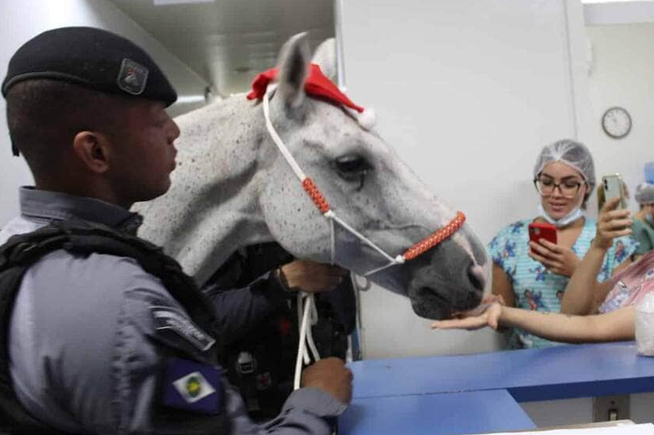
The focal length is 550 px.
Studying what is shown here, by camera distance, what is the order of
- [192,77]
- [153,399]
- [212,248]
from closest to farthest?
[153,399], [212,248], [192,77]

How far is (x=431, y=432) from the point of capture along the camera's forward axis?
982 mm

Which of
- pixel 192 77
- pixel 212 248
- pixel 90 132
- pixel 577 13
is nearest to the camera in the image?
pixel 90 132

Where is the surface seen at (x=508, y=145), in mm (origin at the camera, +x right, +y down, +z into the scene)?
(683, -271, 2017)

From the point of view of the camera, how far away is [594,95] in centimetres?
481

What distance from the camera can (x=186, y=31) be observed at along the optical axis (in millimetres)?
3698

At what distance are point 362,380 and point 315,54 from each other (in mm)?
803

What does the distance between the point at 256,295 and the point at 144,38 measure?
2988 millimetres

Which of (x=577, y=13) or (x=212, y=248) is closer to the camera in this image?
(x=212, y=248)

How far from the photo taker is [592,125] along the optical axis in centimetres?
203

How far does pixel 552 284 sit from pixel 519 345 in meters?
0.23

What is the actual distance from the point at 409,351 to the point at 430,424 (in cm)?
104

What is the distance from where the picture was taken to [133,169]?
689mm

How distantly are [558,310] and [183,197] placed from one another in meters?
1.25

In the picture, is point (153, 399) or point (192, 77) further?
point (192, 77)

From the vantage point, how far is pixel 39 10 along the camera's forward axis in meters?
2.16

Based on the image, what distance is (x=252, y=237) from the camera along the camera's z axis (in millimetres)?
1206

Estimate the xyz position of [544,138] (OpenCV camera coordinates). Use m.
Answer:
(0.82, -0.30, 2.01)

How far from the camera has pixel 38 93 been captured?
63 centimetres

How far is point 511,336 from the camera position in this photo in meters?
1.85

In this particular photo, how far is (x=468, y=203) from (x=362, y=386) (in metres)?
1.00

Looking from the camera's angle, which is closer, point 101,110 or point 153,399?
point 153,399

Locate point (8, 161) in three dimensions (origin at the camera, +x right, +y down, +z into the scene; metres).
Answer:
(-1.05, -0.19, 1.90)
